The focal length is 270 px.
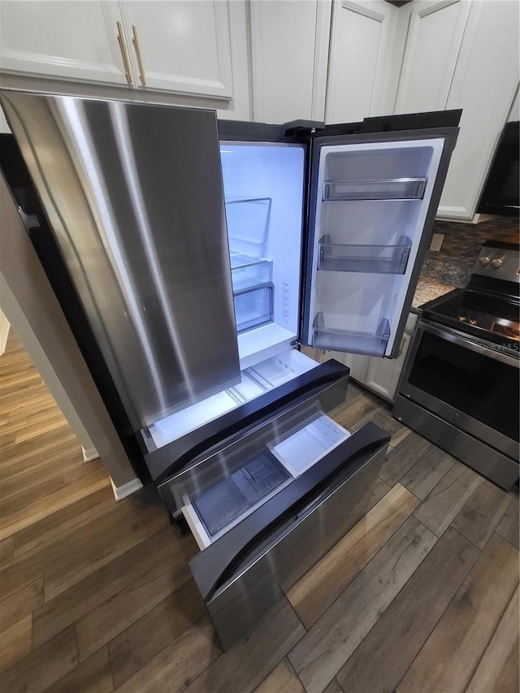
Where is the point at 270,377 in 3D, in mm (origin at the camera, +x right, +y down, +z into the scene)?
(50, 153, 1361)

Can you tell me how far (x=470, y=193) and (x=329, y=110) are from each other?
0.84 metres

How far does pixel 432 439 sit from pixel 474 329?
0.80 m

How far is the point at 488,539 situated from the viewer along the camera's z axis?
133 centimetres

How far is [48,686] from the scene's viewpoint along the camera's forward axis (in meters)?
0.97

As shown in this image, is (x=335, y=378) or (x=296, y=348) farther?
(x=296, y=348)

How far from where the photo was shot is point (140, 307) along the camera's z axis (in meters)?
0.86

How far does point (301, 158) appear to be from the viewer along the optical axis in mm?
1086

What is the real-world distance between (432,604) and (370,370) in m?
1.26

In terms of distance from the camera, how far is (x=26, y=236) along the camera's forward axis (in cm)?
82

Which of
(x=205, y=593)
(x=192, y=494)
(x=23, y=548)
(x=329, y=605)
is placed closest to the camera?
(x=205, y=593)

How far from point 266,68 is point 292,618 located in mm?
2052

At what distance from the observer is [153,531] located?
1391 mm

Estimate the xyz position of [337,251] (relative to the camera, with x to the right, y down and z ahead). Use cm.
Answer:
(38, -47, 135)

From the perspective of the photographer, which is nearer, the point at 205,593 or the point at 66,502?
the point at 205,593

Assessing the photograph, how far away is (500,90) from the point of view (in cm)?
118

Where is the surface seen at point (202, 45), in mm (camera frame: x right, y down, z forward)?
(-169, -891, 812)

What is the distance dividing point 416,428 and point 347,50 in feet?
6.63

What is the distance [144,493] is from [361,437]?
1.27 m

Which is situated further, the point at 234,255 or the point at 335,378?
the point at 234,255

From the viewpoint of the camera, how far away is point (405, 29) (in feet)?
4.22

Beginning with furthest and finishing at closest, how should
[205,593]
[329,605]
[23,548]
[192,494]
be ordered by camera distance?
[23,548] > [329,605] > [192,494] > [205,593]

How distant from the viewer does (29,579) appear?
124 cm
